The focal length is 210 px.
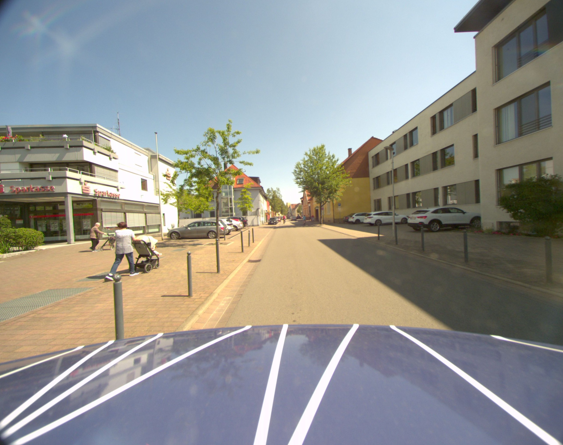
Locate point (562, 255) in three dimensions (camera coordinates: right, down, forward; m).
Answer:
(8.59, 0.99, 6.18)

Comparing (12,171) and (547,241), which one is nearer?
(547,241)

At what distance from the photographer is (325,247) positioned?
33.9 ft

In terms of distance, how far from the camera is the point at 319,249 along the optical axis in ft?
32.7

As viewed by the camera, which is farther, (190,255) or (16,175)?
(16,175)

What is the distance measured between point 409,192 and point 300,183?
13.3m

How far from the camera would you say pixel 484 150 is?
37.6 feet

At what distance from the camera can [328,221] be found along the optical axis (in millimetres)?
37009

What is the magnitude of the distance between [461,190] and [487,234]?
7.34 meters

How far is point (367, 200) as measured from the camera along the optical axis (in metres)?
32.6

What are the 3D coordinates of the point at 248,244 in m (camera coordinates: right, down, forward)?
(-1.99, 1.37, 12.90)

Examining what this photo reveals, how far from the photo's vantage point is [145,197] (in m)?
22.6

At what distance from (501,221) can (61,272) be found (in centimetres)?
1953

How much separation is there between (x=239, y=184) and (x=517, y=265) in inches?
1506

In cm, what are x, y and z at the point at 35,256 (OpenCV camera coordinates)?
(-1264, 177, 1102)

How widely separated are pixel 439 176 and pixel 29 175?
101ft

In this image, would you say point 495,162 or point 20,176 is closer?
point 495,162

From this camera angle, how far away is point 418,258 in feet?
23.5

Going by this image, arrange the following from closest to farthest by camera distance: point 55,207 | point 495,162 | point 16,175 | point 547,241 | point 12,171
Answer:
point 547,241
point 495,162
point 16,175
point 12,171
point 55,207

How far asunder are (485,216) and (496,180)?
202 cm

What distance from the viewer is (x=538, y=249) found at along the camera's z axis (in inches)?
281

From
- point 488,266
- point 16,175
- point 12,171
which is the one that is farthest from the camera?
point 12,171

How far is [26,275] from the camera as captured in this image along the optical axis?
22.8 ft
